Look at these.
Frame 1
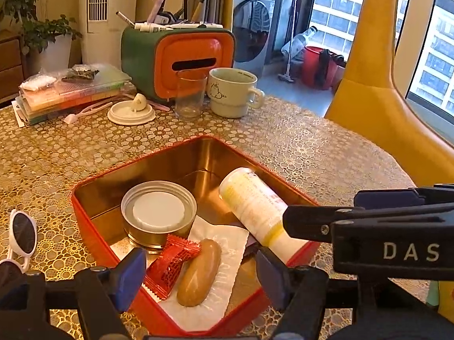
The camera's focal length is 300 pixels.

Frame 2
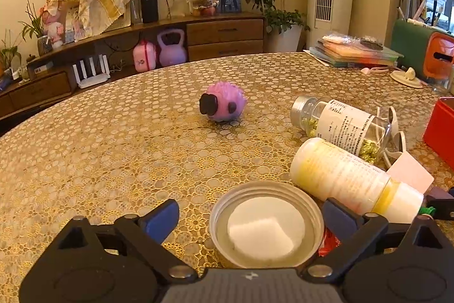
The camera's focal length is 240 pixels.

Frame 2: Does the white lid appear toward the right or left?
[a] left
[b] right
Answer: [b]
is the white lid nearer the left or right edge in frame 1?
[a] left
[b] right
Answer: [a]
